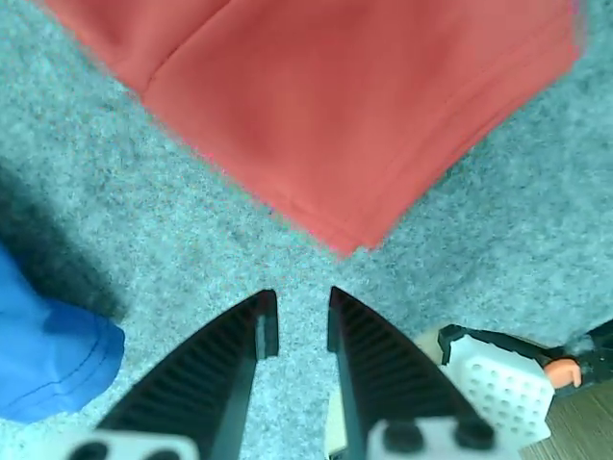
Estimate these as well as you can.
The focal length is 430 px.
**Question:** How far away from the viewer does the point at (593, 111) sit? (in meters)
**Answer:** 0.17 m, roughly.

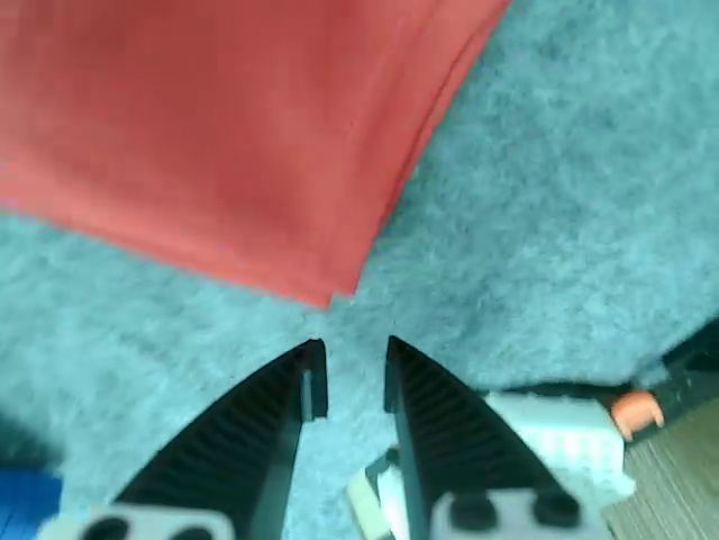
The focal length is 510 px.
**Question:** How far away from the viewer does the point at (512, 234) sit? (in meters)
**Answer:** 0.16 m, roughly.

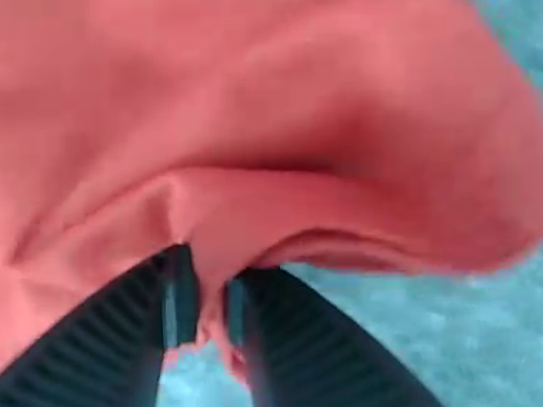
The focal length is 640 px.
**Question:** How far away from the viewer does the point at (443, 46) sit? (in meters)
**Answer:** 0.12 m, roughly.

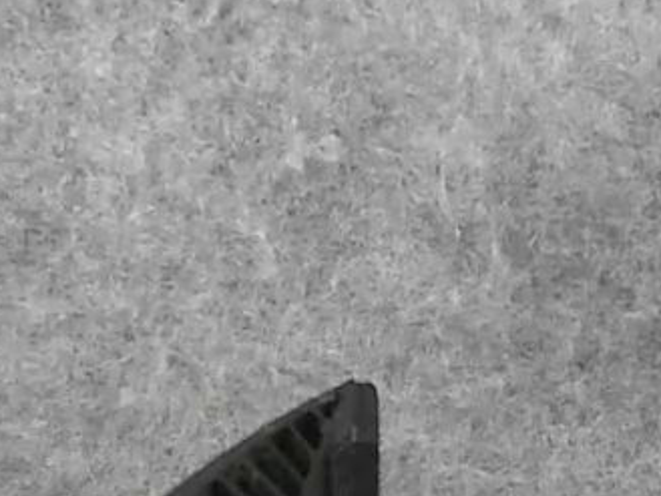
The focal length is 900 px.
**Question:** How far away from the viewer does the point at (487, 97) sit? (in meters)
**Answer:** 0.21 m, roughly.

